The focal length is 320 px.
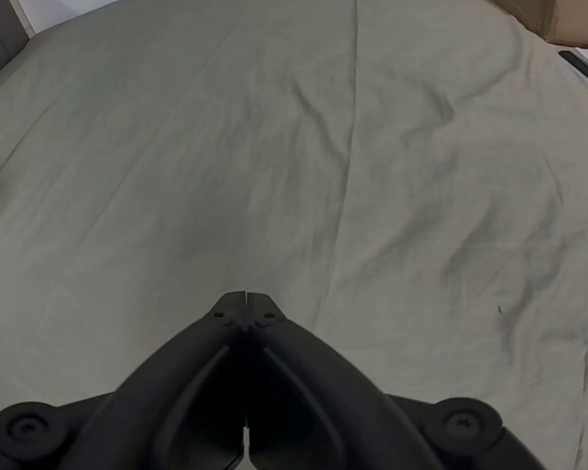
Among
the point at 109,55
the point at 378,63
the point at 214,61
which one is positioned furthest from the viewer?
the point at 109,55

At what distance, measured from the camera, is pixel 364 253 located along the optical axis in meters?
0.238

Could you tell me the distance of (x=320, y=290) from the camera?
0.742 feet

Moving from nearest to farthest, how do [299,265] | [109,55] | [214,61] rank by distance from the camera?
1. [299,265]
2. [214,61]
3. [109,55]

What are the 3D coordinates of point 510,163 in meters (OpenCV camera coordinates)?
(0.218, -0.057, 0.266)

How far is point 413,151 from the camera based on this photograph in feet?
0.928

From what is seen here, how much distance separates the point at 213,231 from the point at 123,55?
45.8cm

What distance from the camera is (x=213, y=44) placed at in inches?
16.94

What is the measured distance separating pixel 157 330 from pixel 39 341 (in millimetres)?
118

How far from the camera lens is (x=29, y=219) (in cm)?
27.3

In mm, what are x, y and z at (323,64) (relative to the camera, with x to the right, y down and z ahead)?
(45, -218, 368)

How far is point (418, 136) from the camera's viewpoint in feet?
0.955

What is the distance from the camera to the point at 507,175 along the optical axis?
260 mm

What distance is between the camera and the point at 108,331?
0.214 metres

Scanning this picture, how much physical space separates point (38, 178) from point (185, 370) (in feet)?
1.293

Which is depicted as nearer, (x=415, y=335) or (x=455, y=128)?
(x=415, y=335)

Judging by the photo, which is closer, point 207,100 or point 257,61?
point 207,100

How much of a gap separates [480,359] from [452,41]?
1.419ft

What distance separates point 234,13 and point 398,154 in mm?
461

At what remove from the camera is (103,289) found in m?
0.233

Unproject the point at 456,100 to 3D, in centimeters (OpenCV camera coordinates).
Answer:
(19.4, -14.2, 31.5)

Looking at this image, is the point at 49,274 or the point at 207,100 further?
the point at 207,100

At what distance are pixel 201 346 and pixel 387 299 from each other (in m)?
0.172
